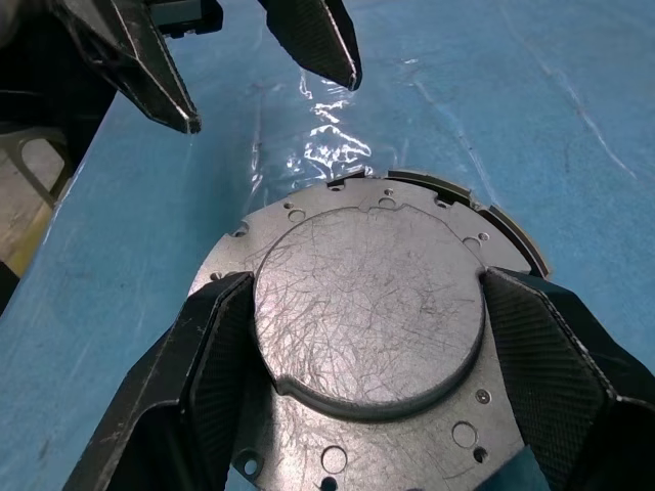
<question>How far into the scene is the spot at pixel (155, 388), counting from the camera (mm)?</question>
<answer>About 60 mm from the camera.</answer>
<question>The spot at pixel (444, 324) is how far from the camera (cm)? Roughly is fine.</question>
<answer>The camera is 9 cm from the spot at pixel (444, 324).</answer>
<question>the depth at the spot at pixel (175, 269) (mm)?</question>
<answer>Approximately 186 mm.</answer>
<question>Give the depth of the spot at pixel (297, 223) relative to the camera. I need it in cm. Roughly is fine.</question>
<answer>11 cm, roughly.</answer>
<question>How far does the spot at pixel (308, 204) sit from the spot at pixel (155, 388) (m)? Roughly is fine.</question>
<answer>0.07 m</answer>
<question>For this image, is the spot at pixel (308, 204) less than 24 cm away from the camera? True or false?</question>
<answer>true</answer>
